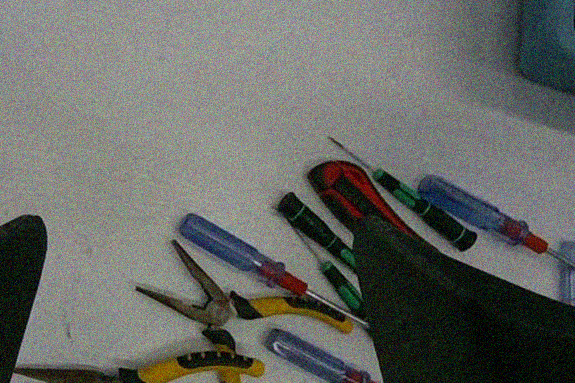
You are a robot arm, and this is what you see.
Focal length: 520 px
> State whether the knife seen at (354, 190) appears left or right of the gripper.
right
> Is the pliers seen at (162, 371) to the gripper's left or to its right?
left
